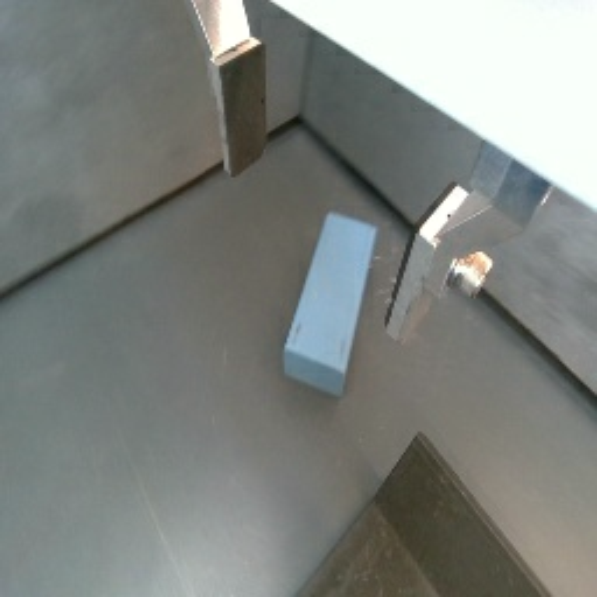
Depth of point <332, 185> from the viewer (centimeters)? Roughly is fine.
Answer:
34 centimeters
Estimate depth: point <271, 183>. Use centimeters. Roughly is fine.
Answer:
34 centimeters
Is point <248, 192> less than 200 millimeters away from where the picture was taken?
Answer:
nope
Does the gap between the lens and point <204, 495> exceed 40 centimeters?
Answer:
nope
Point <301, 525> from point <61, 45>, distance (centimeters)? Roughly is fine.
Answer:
31 centimeters
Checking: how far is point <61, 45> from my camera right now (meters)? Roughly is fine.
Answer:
0.28 meters
